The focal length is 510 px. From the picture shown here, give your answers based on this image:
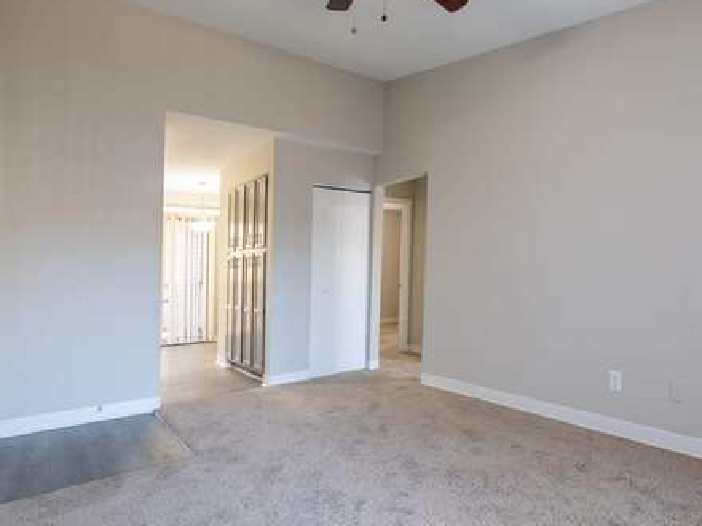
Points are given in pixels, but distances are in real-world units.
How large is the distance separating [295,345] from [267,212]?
1292mm

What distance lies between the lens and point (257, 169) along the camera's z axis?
5208 mm

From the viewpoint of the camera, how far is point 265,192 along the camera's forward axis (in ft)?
16.4

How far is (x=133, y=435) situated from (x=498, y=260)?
2973 mm

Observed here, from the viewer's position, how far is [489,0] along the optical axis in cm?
340

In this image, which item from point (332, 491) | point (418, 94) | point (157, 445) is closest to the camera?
point (332, 491)

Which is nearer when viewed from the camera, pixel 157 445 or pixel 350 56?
pixel 157 445

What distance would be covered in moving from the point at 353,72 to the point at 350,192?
117cm

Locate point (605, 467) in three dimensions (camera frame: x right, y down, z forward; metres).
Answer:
(1.47, 1.19, 2.78)

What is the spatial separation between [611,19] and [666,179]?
122cm

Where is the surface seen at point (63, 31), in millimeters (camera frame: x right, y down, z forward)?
(-1909, -1555, 3668)

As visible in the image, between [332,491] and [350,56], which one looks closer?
[332,491]

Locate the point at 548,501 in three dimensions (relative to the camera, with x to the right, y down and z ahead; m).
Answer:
(0.97, 1.17, 2.39)

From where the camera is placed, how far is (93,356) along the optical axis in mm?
3788

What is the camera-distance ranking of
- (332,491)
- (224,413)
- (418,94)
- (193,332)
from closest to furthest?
(332,491), (224,413), (418,94), (193,332)

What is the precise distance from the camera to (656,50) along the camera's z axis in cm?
318

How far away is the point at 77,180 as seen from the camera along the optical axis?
3.74 metres

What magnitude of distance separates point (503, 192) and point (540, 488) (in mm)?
2397

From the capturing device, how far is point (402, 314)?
6843mm

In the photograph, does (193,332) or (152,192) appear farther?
(193,332)

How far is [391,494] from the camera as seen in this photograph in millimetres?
2515

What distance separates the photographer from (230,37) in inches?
169

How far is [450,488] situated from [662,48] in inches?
120
